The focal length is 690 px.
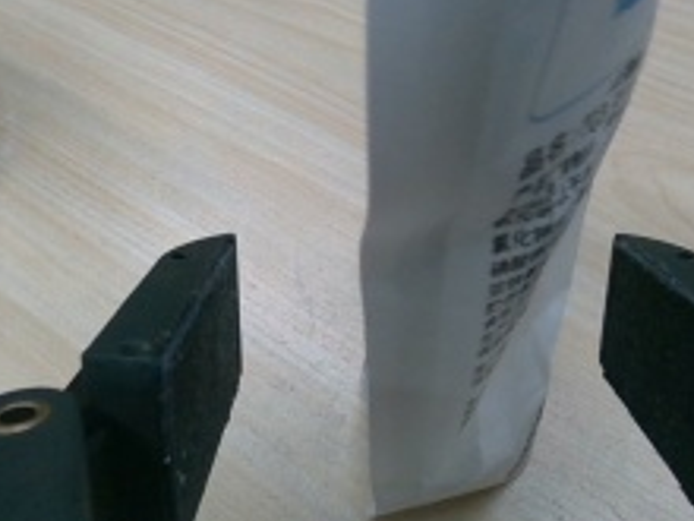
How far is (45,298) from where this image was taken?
18.3 centimetres

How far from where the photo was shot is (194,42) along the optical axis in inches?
9.95

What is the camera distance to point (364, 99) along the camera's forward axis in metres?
0.233

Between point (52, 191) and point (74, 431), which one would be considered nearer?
point (74, 431)

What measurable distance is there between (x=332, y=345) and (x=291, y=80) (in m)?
0.108

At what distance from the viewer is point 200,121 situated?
0.739 ft

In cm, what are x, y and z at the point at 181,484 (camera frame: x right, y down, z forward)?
(-1.7, 2.3, 7.3)

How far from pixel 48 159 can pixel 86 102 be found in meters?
0.028

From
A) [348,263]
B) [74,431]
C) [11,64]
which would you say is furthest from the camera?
[11,64]

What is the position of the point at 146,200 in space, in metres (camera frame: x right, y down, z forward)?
(-0.059, -0.018, 0.204)

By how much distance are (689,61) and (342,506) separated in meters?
0.208

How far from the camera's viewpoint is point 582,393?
0.166m

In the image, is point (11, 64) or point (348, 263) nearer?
point (348, 263)

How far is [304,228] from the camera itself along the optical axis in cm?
19.7

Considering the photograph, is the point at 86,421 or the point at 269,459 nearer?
the point at 86,421

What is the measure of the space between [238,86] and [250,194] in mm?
52

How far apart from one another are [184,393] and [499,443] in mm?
75

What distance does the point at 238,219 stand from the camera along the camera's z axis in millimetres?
199

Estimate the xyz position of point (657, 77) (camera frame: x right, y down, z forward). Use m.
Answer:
(0.113, -0.067, 0.244)

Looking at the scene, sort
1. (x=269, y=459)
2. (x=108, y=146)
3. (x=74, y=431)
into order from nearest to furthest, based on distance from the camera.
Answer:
(x=74, y=431)
(x=269, y=459)
(x=108, y=146)

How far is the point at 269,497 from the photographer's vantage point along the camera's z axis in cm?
15.1

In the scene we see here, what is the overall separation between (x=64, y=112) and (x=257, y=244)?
88 millimetres

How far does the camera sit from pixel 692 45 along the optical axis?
0.843ft
